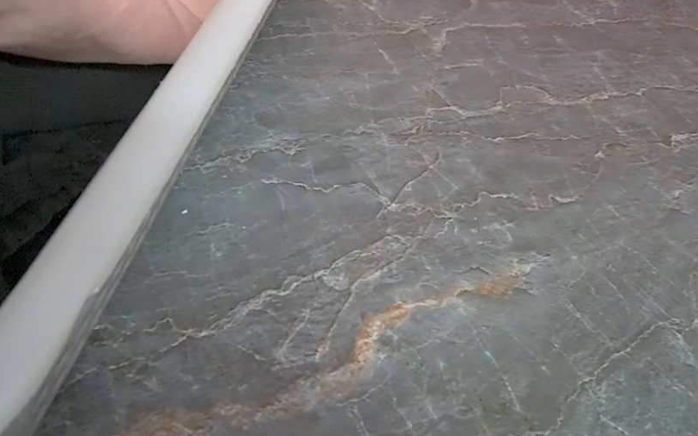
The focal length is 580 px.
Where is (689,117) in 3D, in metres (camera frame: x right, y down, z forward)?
(0.195, -0.057, 0.353)

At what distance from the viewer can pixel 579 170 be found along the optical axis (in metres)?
0.308

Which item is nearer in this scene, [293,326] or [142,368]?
[142,368]

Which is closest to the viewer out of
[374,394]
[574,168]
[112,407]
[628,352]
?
[112,407]

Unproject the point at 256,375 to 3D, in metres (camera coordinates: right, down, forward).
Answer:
(-0.034, 0.051, 0.211)

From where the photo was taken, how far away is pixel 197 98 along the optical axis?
0.472ft

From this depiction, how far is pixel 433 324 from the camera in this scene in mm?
238

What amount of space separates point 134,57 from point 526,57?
0.845 feet

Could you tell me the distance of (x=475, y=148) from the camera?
0.305m

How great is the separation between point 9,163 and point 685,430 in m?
0.252

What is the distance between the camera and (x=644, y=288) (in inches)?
10.54

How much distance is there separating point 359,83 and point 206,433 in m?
0.193

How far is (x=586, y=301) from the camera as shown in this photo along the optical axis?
0.259m

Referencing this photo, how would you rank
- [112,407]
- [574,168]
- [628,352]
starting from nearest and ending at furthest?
[112,407] → [628,352] → [574,168]

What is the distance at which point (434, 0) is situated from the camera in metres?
0.390

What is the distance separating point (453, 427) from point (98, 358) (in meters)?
0.125

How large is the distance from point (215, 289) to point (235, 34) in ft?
0.330

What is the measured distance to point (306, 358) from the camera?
219 millimetres

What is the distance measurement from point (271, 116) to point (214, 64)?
140mm

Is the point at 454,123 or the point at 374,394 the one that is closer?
the point at 374,394

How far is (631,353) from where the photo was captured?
24.7 centimetres

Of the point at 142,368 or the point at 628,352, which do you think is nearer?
the point at 142,368

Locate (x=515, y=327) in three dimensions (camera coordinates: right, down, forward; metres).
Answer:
(0.064, 0.039, 0.244)
